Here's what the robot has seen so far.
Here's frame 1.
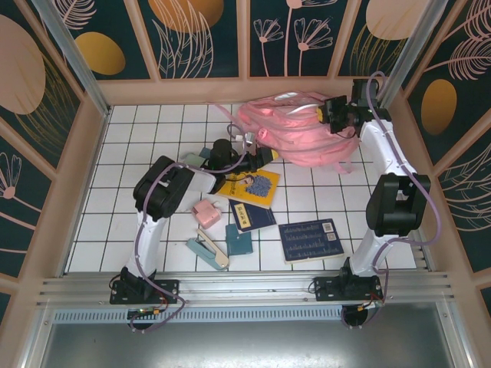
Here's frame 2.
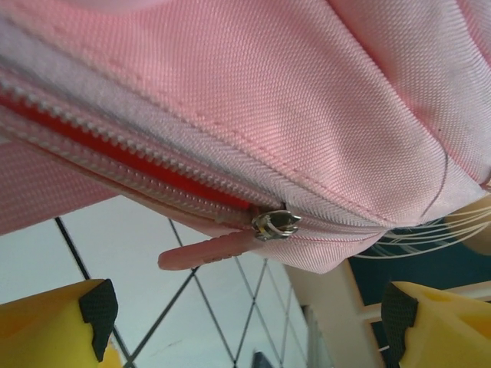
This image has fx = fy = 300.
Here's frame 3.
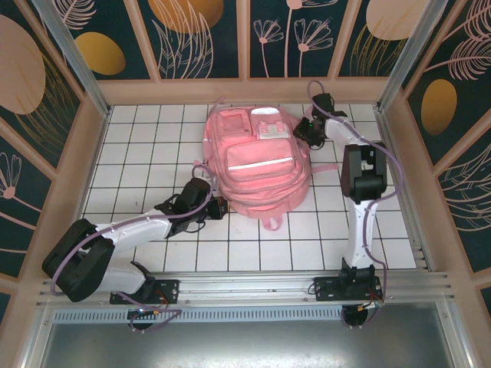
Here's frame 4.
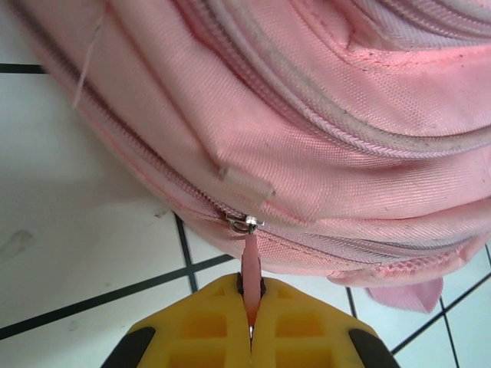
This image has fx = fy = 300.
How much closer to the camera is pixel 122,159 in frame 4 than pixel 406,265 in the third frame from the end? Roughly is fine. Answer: 489 millimetres
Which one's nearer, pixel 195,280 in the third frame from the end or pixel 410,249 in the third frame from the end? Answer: pixel 195,280 in the third frame from the end
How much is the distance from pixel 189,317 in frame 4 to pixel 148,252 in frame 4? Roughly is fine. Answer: 73 millimetres
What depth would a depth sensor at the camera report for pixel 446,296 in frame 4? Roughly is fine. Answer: 251 millimetres
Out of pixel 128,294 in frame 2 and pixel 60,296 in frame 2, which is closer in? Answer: pixel 60,296 in frame 2
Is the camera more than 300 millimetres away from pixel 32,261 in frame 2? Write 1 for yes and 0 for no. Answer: 0
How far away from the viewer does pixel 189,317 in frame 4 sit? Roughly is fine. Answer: 70 millimetres
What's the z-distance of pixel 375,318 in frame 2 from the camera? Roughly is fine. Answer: 659 millimetres
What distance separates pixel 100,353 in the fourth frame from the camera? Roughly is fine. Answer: 121 millimetres
